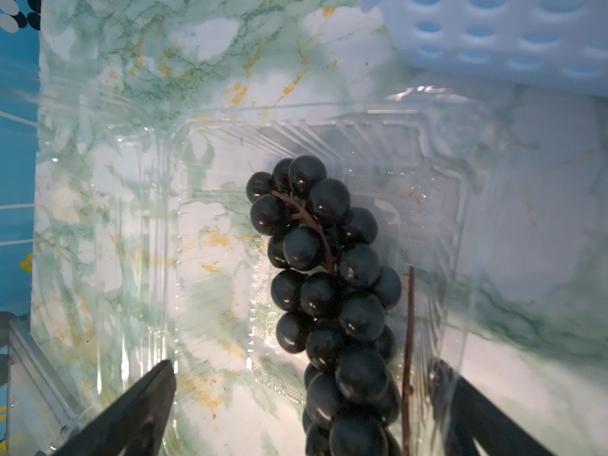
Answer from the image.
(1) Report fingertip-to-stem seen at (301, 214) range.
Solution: 63 mm
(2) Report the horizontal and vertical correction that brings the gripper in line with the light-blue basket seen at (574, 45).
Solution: right 79 mm, then up 98 mm
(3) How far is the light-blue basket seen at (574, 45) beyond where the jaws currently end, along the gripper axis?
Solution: 26 mm
